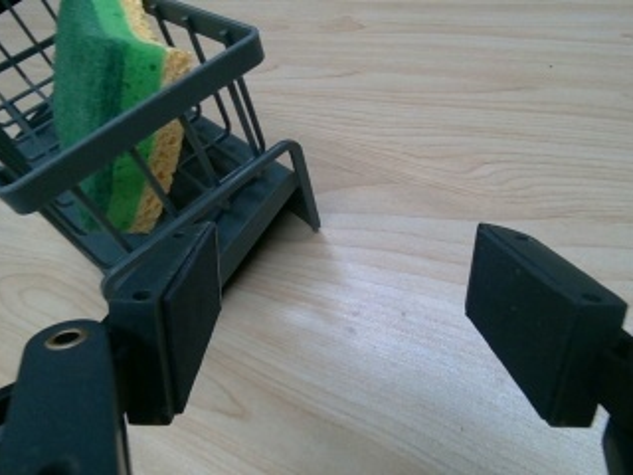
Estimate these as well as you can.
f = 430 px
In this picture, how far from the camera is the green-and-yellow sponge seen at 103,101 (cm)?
13.0
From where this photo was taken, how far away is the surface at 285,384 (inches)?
6.7
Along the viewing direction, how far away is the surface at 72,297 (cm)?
22.0
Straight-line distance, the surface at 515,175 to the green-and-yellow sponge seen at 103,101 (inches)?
7.3
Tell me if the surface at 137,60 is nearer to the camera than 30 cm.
Yes.
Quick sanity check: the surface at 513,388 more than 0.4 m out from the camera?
No.
